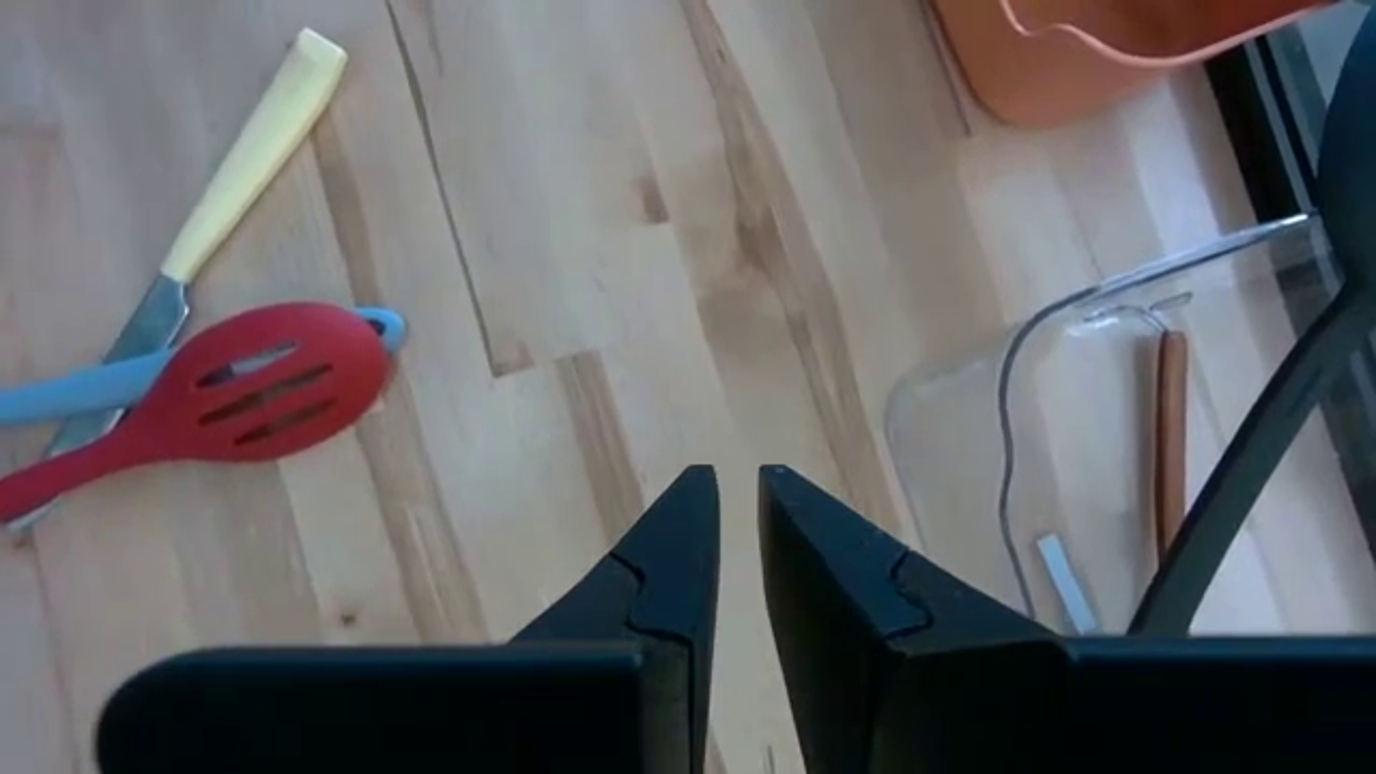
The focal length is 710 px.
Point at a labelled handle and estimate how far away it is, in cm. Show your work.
Position in the image: (297, 95)
Endpoints: (182, 283), (330, 41)
Span in pixels = √((330 - 182)² + (283 - 41)²) = 284 px
Real span ≈ 11.0 cm
Depth = focal length × real span / span in pixels = 710 × 11.0 / 284 = 27.5 cm
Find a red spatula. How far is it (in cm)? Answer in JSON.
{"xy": [218, 416], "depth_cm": 24.9}
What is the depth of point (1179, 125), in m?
0.33
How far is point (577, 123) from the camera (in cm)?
29.5
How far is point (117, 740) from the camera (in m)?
0.04
